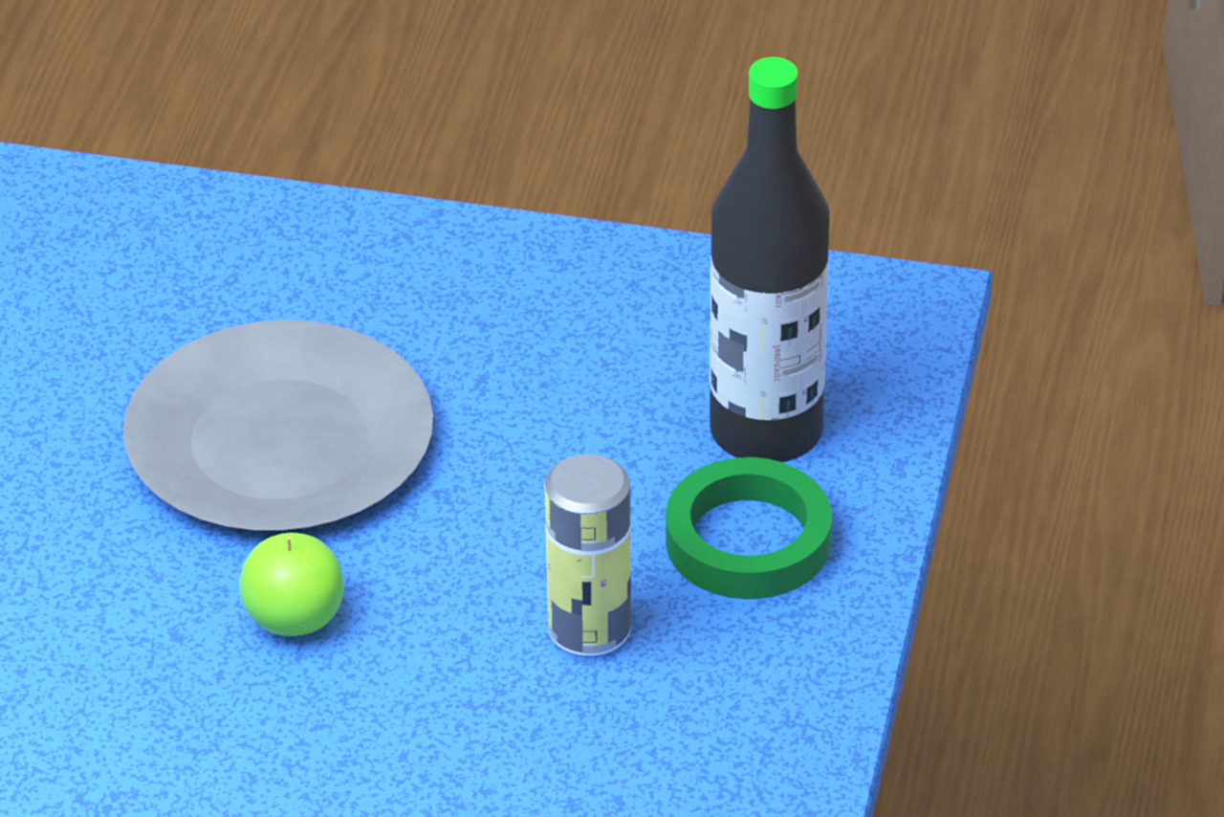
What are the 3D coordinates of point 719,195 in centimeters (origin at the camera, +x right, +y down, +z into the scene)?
(6.9, -13.6, 313.4)

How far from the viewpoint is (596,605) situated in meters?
3.071

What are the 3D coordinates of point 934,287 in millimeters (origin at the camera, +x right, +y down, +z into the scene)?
(222, -83, 3366)

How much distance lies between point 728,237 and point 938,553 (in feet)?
3.235

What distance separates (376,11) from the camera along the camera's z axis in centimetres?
460.0

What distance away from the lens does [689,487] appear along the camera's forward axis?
3186 millimetres

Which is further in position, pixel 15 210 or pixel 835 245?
pixel 835 245

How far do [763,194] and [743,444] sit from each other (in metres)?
0.206

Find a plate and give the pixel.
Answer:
(277, 425)

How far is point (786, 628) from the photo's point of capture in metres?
3.124

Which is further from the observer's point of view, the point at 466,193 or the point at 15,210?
the point at 466,193

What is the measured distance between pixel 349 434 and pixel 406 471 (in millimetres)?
66

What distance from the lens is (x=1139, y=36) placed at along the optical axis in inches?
179.69

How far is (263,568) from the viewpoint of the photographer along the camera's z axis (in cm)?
308.7

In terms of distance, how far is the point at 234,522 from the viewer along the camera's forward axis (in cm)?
317.4

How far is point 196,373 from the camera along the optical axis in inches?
129.47

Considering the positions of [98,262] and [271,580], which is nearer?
[271,580]

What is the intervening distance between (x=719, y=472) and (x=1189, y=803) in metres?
0.804
